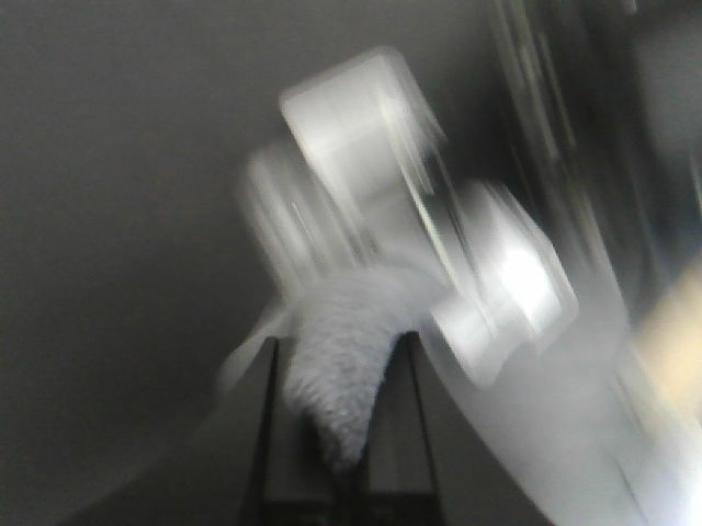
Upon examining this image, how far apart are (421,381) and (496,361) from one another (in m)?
0.304

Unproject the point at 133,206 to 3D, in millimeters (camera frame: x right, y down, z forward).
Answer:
(-151, -24, 398)

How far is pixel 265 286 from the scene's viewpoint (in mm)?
407

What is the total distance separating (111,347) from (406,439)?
31.7cm

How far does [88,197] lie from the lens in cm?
39.0

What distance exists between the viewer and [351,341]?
0.321 feet

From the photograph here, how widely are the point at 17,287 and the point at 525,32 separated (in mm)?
420

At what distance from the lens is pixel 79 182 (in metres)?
0.393

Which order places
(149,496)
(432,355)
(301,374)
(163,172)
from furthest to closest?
(163,172), (432,355), (301,374), (149,496)

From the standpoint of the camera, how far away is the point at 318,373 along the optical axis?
3.61 inches

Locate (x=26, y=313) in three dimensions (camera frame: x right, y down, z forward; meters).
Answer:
(-0.197, 0.047, 0.344)

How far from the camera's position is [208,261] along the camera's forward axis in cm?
39.9

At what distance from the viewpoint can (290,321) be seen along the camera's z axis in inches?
4.51

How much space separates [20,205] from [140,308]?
109 mm

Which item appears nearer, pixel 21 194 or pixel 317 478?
pixel 317 478

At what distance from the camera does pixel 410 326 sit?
0.112 meters

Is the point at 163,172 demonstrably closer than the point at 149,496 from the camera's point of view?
No

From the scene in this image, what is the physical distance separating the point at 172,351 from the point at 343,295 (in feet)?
0.935

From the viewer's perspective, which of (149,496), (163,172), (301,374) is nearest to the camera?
(149,496)

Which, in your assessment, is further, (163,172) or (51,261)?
(163,172)

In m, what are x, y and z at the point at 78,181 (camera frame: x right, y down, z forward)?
(-0.188, -0.042, 0.393)

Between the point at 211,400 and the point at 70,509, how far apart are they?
0.316 feet

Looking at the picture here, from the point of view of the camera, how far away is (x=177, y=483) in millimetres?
68
